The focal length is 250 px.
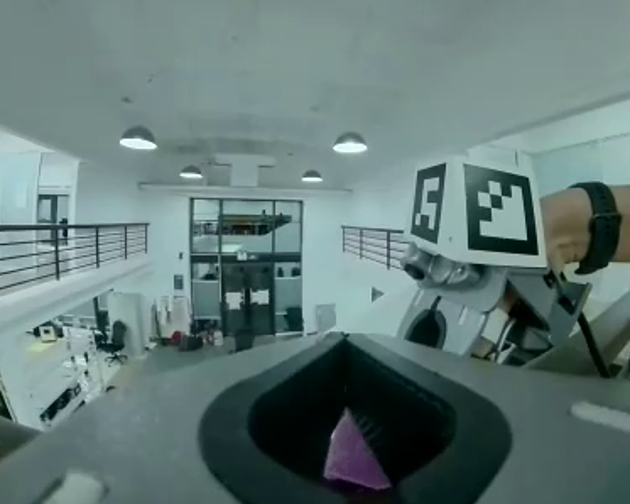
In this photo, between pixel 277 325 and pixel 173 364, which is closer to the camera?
pixel 173 364

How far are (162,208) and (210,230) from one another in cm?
154.0

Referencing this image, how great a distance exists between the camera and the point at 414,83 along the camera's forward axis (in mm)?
3412

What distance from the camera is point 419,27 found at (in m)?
2.252

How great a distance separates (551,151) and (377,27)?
11.004 ft

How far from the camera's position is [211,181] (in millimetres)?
6883

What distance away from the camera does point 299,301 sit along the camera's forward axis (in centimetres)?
838.9

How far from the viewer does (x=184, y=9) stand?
205.3 centimetres

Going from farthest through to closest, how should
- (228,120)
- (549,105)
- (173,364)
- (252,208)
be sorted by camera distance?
(252,208)
(173,364)
(228,120)
(549,105)

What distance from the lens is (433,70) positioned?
2971mm

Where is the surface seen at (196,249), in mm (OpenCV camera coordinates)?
(-3599, -9, 7551)

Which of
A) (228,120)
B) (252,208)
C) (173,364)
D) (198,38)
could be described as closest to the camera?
(198,38)

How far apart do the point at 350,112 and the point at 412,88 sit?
4.440ft

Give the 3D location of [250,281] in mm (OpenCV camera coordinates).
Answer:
(-2003, 945, 8017)

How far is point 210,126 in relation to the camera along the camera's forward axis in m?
5.108

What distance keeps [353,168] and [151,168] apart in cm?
565.0

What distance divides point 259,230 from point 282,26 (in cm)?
601.8

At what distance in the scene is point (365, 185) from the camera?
21.322 ft

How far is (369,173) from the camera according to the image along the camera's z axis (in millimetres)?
5726

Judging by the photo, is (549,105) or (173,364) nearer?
(549,105)

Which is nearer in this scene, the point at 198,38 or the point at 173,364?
the point at 198,38

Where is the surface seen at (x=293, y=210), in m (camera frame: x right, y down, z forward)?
(-0.708, -1.305, 8.033)

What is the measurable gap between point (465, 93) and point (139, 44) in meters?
4.505
